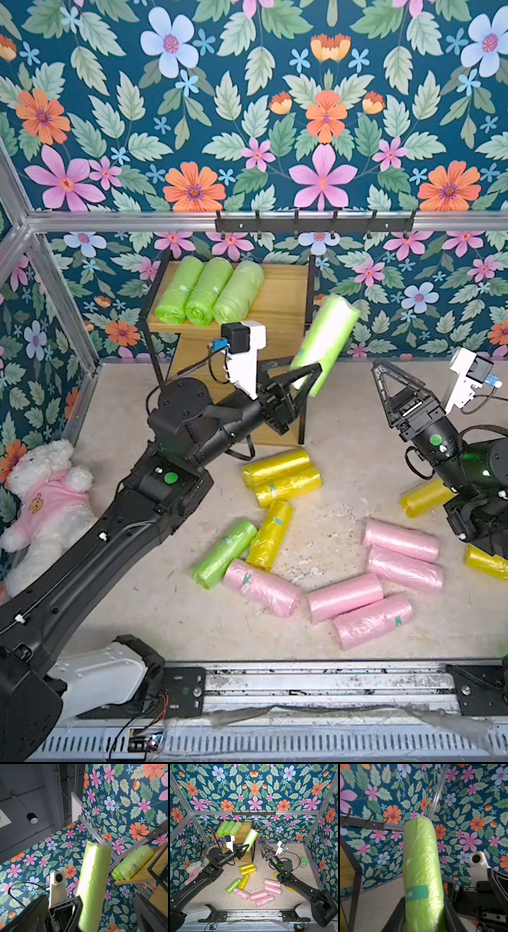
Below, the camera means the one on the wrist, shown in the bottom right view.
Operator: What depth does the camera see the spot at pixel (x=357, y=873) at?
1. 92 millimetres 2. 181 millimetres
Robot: 2
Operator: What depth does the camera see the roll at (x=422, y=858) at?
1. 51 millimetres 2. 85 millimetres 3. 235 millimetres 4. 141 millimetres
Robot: 2
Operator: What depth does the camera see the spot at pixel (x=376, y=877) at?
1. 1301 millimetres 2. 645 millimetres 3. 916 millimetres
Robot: 2
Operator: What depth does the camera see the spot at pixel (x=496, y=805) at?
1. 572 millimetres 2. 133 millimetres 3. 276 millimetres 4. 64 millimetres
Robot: 1
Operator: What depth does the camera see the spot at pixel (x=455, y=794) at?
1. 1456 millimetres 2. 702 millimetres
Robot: 2
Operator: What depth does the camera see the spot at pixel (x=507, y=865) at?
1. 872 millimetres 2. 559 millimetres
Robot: 2
